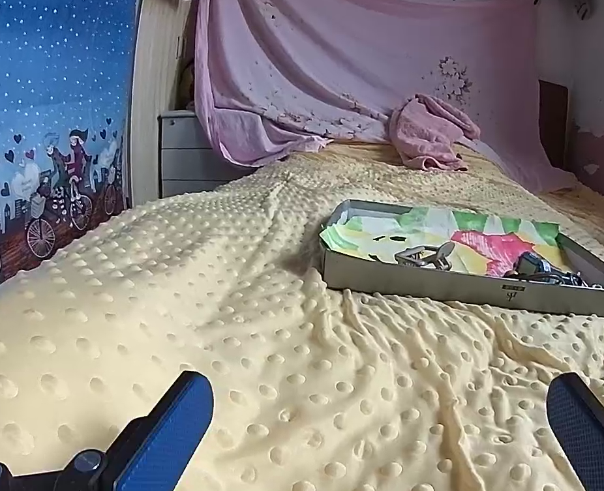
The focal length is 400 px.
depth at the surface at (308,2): 165.2 centimetres.
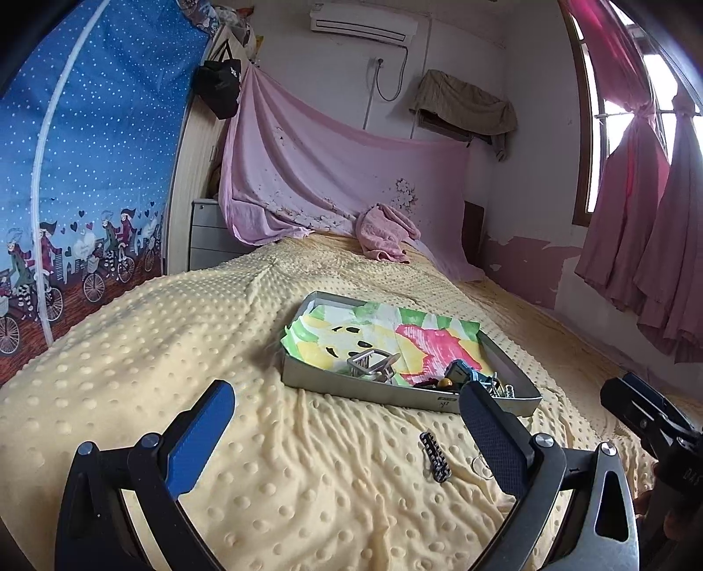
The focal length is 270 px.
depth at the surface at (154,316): 27.0 centimetres.
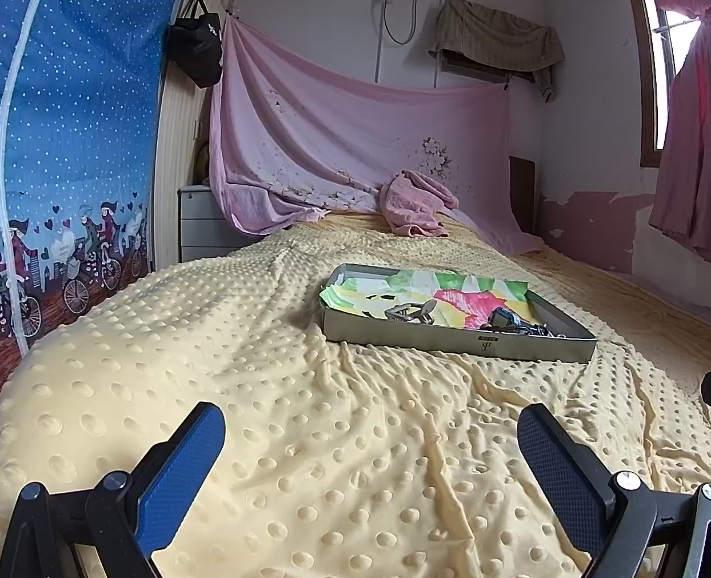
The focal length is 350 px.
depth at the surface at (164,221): 134.6 centimetres.
